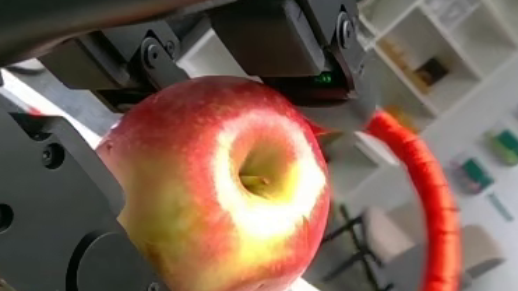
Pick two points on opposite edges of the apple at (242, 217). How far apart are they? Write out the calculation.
Actual span ≈ 5.7 cm
Edge pixels: (164, 91), (286, 288)
Span in pixels = √((286 − 164)² + (288 − 91)²) = 232 px
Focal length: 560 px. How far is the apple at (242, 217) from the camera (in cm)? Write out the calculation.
Distance from the camera = focal length × actual span / span in pixels = 560 × 5.7 / 232 = 13.8 cm
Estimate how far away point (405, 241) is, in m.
2.950
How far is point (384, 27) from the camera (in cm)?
364.7
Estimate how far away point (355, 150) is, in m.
4.006
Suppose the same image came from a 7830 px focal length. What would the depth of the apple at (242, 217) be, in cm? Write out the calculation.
Distance from the camera = focal length × actual span / span in pixels = 7830 × 5.7 / 232 = 192.4 cm
